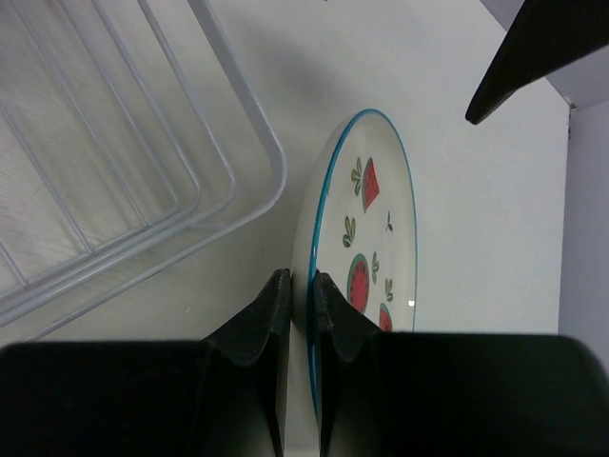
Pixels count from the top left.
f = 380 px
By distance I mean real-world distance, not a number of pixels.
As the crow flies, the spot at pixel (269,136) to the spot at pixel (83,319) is 17 cm.
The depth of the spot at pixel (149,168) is 23 cm.
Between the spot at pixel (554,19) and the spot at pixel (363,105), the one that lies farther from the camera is the spot at pixel (363,105).
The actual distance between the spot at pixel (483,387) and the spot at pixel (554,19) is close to 11 cm.
